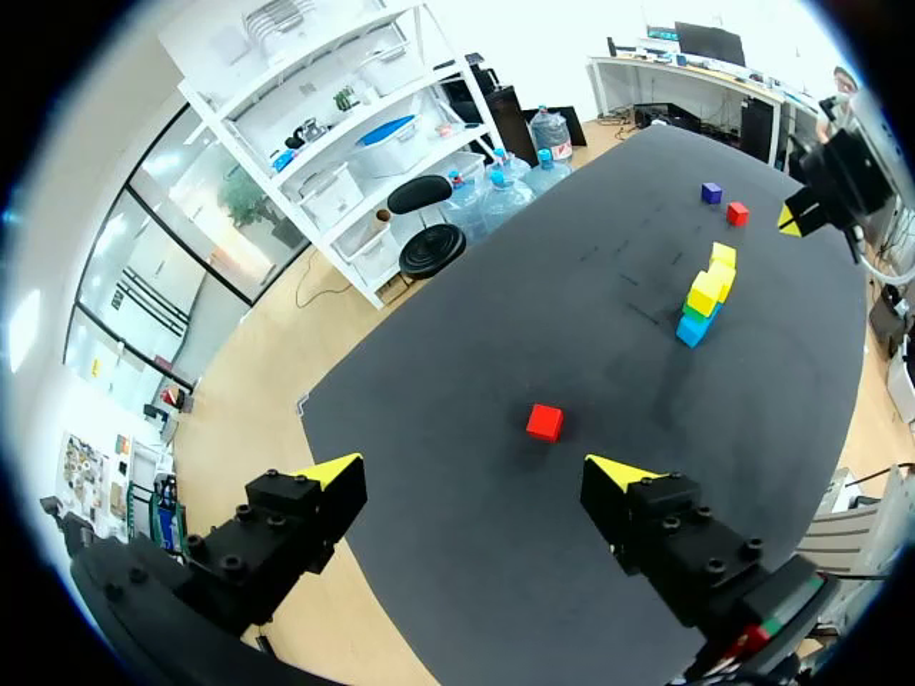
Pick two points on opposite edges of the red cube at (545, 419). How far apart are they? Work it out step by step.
Actual size ~ 3.6 cm
Edges: (540, 440), (549, 406)
Size in pixels = sqrt((549 - 540)**2 + (440 - 406)**2) = 35 px
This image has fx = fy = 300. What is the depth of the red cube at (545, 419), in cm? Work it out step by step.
Distance = focal length * actual size / size in pixels = 300 * 3.6 / 35 = 30.9 cm
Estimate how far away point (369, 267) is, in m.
1.566
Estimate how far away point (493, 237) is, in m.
0.516
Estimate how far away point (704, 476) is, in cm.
22.6
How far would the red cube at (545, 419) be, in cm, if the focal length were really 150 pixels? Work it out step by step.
Distance = focal length * actual size / size in pixels = 150 * 3.6 / 35 = 15.4 cm
